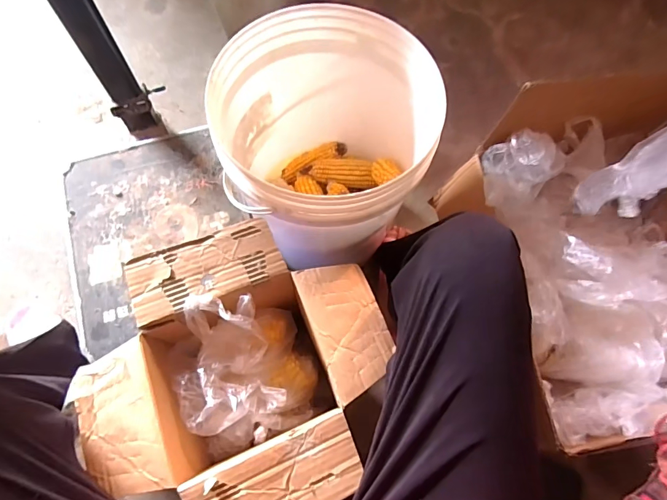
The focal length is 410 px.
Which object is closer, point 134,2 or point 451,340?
point 451,340

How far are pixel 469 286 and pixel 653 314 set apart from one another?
1.418 ft

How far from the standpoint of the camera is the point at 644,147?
1.643 feet

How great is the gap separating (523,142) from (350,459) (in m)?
0.498

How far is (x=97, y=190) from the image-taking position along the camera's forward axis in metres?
0.744

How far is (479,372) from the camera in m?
0.321

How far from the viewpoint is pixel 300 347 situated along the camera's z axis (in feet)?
1.937

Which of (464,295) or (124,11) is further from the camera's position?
(124,11)

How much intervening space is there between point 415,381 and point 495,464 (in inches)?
3.28

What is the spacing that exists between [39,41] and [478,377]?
1164 millimetres

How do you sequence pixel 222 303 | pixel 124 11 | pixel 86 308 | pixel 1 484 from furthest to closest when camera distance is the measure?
1. pixel 124 11
2. pixel 86 308
3. pixel 222 303
4. pixel 1 484

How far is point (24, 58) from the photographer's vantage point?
0.923 meters

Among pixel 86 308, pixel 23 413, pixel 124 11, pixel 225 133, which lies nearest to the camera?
pixel 23 413

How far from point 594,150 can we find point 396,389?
0.534 metres

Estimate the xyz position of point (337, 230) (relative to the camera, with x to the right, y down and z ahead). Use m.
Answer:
(0.007, -0.033, 0.691)

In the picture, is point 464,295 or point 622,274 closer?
point 464,295

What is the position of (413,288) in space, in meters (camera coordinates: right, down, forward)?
(0.077, 0.037, 0.389)

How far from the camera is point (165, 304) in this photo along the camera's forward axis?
1.527ft

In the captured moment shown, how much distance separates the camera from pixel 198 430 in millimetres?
460

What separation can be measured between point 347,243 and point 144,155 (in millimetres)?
424

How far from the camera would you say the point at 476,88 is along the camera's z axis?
3.226 feet

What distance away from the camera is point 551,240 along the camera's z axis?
0.625 meters

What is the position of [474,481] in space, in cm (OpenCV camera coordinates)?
(10.8, 17.8, 31.1)
